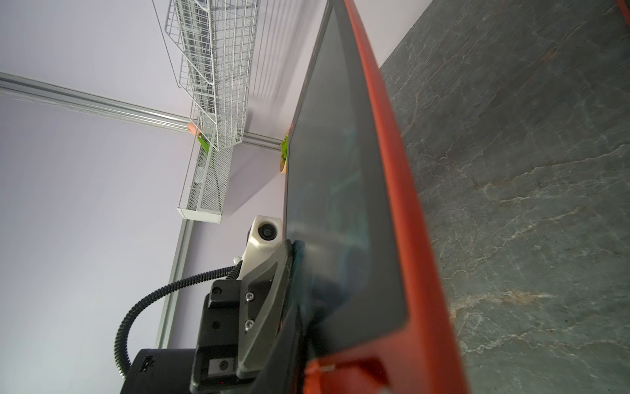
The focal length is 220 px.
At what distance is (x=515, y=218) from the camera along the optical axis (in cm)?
21.2

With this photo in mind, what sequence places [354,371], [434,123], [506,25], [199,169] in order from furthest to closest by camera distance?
1. [199,169]
2. [434,123]
3. [506,25]
4. [354,371]

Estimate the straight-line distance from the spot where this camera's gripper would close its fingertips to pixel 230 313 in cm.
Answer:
10.7

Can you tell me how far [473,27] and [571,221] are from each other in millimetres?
238

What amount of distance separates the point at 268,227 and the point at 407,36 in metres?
0.399

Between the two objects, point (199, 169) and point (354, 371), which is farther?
point (199, 169)

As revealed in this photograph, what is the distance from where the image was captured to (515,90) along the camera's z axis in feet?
0.740

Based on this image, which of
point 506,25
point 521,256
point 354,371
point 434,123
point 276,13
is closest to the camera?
point 354,371

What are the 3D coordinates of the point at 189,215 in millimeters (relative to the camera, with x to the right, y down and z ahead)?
(-335, 59, 580)

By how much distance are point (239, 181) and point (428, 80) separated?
599 millimetres

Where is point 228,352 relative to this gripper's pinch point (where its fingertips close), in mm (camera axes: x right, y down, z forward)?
(-62, 54, 59)

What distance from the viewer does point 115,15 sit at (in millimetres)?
429

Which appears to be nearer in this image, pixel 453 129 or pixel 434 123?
pixel 453 129

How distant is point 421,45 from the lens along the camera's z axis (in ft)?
1.182

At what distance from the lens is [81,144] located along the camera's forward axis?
612mm

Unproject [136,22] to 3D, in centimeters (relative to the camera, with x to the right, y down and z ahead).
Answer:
(-36.1, -31.5, 43.9)

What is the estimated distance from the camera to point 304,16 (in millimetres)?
411

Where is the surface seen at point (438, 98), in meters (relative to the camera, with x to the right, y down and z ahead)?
(0.174, -0.123, 0.315)

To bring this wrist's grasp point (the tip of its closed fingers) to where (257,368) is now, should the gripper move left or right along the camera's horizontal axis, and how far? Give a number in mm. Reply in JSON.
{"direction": "left", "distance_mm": 39}

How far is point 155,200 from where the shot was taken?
0.636 m

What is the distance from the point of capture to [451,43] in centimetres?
30.6

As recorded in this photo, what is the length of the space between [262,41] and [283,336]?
520 millimetres

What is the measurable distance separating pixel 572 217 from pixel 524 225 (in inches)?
1.27

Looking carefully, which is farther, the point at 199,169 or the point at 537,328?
the point at 199,169

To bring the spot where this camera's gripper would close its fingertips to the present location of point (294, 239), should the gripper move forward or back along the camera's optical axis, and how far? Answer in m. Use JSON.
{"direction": "forward", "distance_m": 0.068}

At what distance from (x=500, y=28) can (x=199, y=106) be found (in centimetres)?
57.9

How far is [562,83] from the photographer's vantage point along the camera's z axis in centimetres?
19.2
